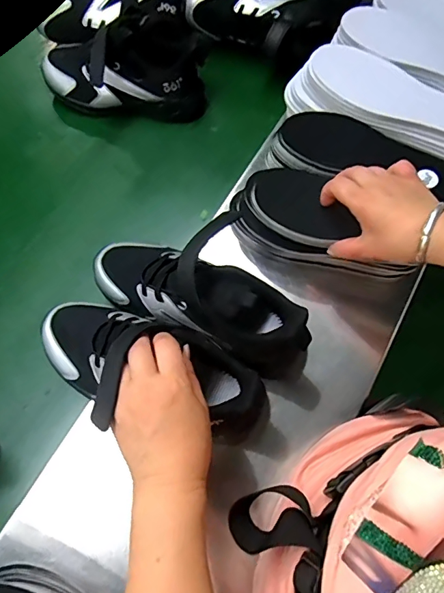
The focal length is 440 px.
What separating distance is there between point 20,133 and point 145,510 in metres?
0.510

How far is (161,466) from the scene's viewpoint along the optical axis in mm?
299

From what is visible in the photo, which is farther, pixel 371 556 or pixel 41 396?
pixel 41 396

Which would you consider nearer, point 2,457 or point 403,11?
point 2,457

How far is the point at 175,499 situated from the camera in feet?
0.947

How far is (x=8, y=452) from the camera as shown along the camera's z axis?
44.3 cm

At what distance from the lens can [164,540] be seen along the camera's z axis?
276 mm

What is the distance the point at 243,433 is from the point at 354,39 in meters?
0.471

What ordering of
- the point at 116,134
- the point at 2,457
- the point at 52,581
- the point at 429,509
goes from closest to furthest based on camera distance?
the point at 429,509
the point at 52,581
the point at 2,457
the point at 116,134

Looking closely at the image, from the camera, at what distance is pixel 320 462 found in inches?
14.67

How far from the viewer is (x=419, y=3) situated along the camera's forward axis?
57.4 centimetres

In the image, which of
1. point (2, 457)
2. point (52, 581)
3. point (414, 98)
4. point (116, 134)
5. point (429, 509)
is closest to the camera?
point (429, 509)

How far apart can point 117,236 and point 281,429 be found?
29.9 centimetres

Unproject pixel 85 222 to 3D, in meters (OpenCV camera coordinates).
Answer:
(-0.166, -0.090, 0.542)

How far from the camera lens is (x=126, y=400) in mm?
310

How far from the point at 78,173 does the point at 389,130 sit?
0.377m

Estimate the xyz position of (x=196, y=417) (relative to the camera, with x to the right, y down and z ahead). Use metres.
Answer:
(-0.018, 0.085, 0.311)

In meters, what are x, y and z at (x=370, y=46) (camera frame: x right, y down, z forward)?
(0.177, -0.298, 0.530)

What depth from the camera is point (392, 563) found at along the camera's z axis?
8.82 inches

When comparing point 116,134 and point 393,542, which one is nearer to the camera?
point 393,542

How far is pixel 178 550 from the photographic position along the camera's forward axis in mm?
272

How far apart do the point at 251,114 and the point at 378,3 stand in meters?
0.209
